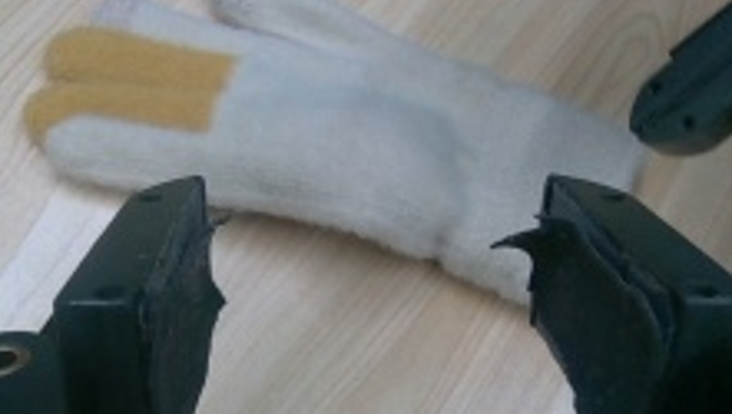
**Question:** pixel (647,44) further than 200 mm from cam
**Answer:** yes

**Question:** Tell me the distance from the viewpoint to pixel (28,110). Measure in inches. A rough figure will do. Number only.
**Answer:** 9

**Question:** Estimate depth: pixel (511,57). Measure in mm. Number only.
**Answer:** 278

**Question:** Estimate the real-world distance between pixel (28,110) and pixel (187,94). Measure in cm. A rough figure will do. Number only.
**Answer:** 5

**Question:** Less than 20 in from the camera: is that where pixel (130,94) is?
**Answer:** yes

